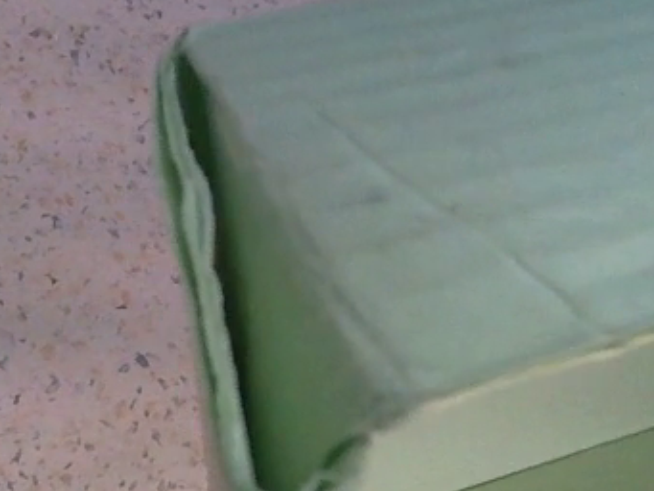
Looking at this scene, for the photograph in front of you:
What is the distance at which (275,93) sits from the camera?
6.2cm

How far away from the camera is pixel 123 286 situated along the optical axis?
20.3 cm

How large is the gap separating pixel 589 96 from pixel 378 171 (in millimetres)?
20

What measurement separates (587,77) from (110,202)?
0.527ft

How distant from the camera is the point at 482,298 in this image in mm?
51

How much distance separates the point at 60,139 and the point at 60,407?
7.2 centimetres

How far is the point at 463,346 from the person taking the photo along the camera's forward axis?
0.048 metres

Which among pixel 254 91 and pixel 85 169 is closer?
pixel 254 91

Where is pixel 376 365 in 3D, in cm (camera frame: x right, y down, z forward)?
(0.3, 0.7, 4.7)

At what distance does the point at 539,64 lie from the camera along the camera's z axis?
0.067 m

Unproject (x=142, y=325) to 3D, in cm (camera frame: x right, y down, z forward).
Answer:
(-5.2, 2.2, 20.6)

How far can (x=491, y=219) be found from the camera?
5.6 cm

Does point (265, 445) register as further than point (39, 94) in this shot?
No

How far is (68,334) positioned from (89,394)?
1.7cm

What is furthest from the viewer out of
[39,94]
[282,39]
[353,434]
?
[39,94]

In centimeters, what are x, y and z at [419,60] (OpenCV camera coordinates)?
(0.8, -1.6, 6.6)

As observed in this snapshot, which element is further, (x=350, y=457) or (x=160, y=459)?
(x=160, y=459)

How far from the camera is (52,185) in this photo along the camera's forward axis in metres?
0.193

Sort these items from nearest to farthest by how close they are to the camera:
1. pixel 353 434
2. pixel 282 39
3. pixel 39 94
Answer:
pixel 353 434
pixel 282 39
pixel 39 94

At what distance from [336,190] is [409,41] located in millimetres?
19

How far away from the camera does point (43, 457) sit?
0.592 feet

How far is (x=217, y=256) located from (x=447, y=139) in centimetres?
2.0

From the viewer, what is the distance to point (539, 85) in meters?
0.065
